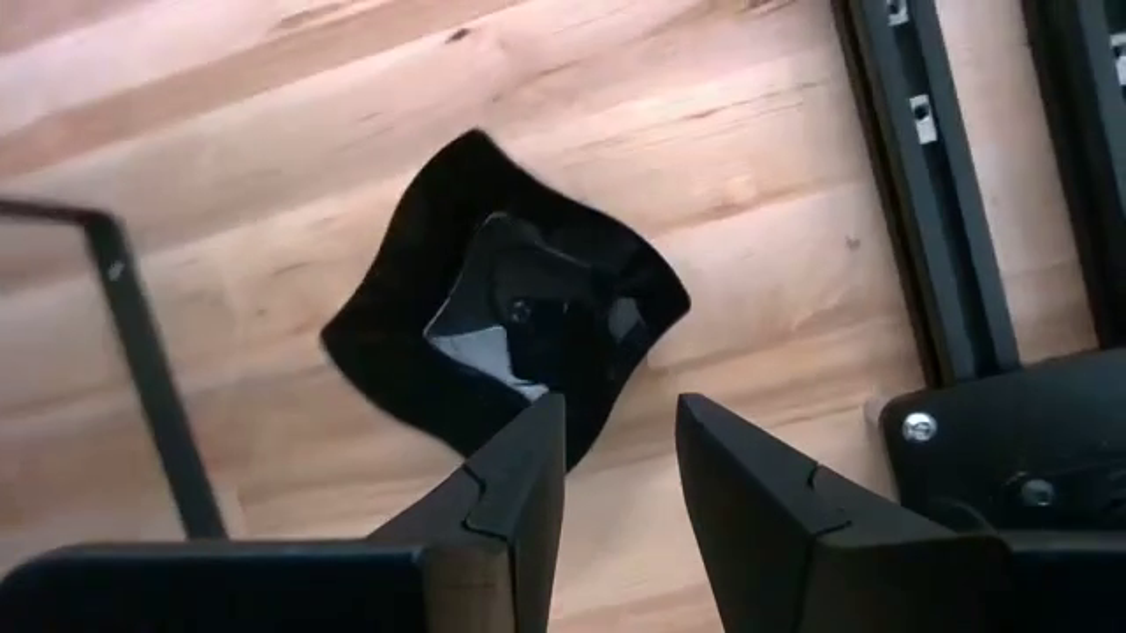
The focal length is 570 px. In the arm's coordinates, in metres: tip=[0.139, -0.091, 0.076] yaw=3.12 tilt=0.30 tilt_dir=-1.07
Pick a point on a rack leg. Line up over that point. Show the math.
Rack leg: pixel (143, 371)
Going straight down, the gripper lands at: (644, 344)
Gap right in the image ~ -0.196 m
Gap up in the image ~ -0.013 m
Image right, in the arm's axes = (cos(yaw), sin(yaw)) = (cos(3.12), sin(3.12)) = (-1.000, 0.022)
Image up, in the arm's axes = (-sin(yaw), cos(yaw)) = (-0.022, -1.000)
Move = gap right * image right + gap up * image up = -0.196 * (-1.000, 0.022) + (-0.013) * (-0.022, -1.000) = (0.196, 0.009) m
Target = tip + move = (0.139, -0.091) + (0.196, 0.009) = (0.335, -0.082) m
Distance to move = sqrt(0.196**2 + 0.009**2) = 0.196 m
Lined up before moving (within 0.02 m)? 0.196 >= 0.02, so no
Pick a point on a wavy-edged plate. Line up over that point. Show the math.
Wavy-edged plate: pixel (502, 326)
Going straight down, the gripper lands at: (644, 344)
Gap right in the image ~ -0.051 m
Gap up in the image ~ 0.006 m
Image right, in the arm's axes = (cos(yaw), sin(yaw)) = (cos(3.12), sin(3.12)) = (-1.000, 0.022)
Image up, in the arm's axes = (-sin(yaw), cos(yaw)) = (-0.022, -1.000)
Move = gap right * image right + gap up * image up = -0.051 * (-1.000, 0.022) + 0.006 * (-0.022, -1.000) = (0.051, -0.007) m
Target = tip + move = (0.139, -0.091) + (0.051, -0.007) = (0.190, -0.098) m
Distance to move = sqrt(0.051**2 + (-0.007)**2) = 0.051 m
Lined up before moving (within 0.02 m)? 0.051 >= 0.02, so no
